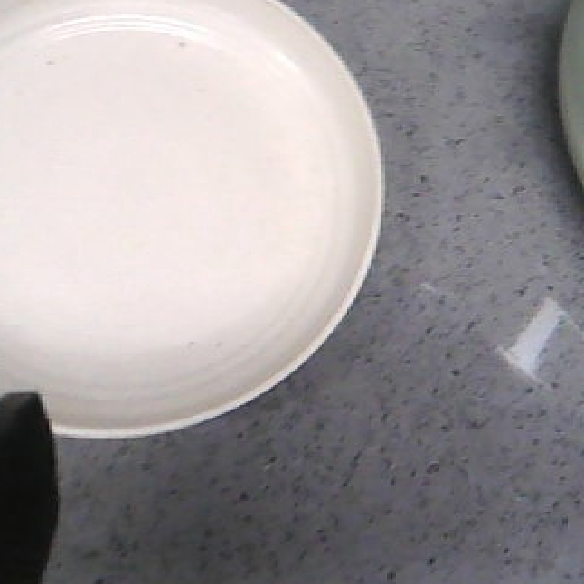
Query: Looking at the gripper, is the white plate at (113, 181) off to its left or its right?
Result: left
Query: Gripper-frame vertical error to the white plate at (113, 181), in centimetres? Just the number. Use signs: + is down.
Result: 4
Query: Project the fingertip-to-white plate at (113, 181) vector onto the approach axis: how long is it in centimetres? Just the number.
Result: 23
